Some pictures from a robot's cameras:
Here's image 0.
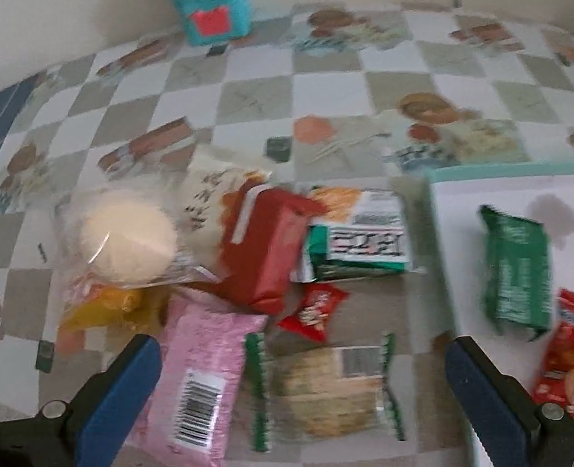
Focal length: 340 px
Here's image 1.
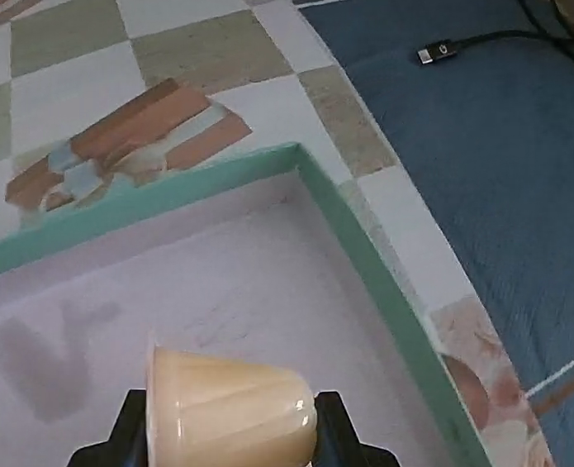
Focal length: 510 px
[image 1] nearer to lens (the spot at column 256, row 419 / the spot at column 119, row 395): the spot at column 256, row 419
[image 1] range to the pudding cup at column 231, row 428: 98 mm
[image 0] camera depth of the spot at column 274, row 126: 262 mm
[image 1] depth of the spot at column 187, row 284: 168 mm
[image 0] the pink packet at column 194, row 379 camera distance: 151 mm
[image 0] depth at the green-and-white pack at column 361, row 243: 184 mm
